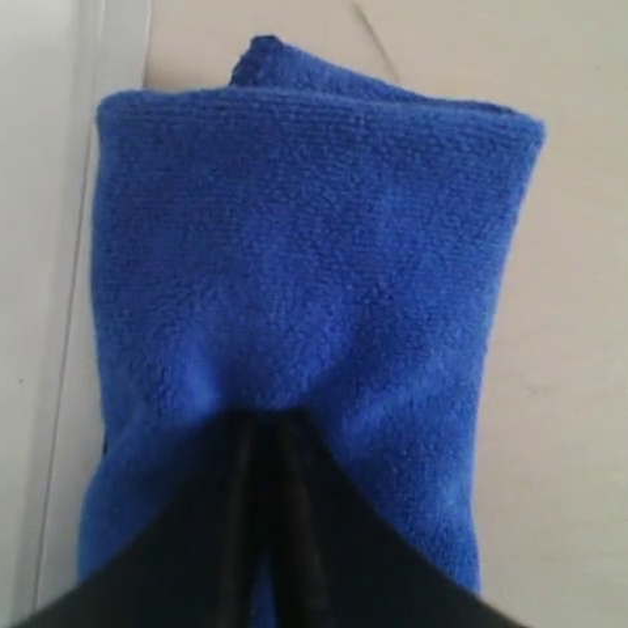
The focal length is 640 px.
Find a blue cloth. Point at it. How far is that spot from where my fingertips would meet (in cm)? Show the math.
Where the fingertips would meet: pixel (263, 458), depth ≈ 12.0 cm
Blue cloth: pixel (304, 221), depth ≈ 10.9 cm
Ahead = object depth - fingertip depth = 10.9 - 12.0 = -1.1 cm
Right of the fingertips ≈ 0.7 cm
Down from the fingertips ≈ -4.3 cm
Total distance = √(ahead² + right² + down²) = √((-1.1)² + 0.7² + (-4.3)²) = 4.5 cm
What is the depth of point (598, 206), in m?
0.171
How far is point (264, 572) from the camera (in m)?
0.108
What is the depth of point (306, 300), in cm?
11.0
